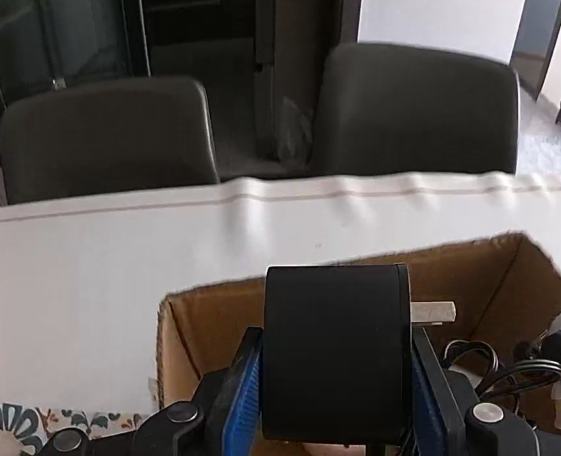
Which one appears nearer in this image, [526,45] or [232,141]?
[232,141]

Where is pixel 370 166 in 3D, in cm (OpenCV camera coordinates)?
(15.8, -10.9, 68.9)

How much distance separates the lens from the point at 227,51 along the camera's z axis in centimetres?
286.7

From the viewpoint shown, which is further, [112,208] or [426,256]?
[112,208]

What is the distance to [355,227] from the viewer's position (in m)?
0.46

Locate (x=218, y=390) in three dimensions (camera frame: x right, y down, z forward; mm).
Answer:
(-16, 39, 90)

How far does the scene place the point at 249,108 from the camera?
2.18 metres

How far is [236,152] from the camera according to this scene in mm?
1855

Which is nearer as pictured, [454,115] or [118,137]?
[118,137]

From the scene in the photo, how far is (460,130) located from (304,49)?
945 millimetres

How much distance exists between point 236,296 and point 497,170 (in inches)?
25.62

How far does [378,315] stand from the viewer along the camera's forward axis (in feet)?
0.34

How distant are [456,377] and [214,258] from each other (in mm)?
363

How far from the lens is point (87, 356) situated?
344 millimetres

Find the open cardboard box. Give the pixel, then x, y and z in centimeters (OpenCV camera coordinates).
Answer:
(183, 336), at (-5.7, 6.2, 22.2)

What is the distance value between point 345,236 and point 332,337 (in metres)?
0.35

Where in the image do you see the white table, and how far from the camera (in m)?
(79, 264), 0.428 m

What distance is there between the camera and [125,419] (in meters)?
0.30

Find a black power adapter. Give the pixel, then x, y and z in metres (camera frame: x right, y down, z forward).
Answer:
[337, 349], at (0.015, 0.032, 0.101)

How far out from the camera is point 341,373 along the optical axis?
0.10 m
